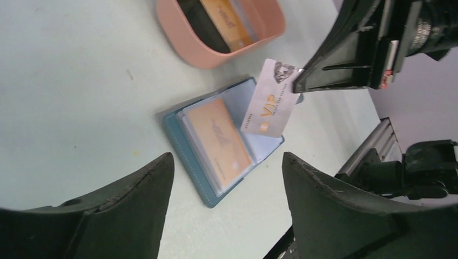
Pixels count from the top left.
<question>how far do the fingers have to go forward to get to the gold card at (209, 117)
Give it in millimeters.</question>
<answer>About 88 mm.</answer>
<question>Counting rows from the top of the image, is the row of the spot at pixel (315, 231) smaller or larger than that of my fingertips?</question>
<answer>The row number is larger for the spot at pixel (315, 231).</answer>
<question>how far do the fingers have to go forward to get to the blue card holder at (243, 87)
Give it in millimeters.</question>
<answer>About 150 mm.</answer>
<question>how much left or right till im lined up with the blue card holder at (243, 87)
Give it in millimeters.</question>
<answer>For the blue card holder at (243, 87): 20 mm right.</answer>
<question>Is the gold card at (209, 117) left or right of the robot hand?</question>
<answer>Left, that's it.</answer>
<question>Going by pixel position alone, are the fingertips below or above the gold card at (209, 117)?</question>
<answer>The fingertips appear below the gold card at (209, 117) in the image.</answer>
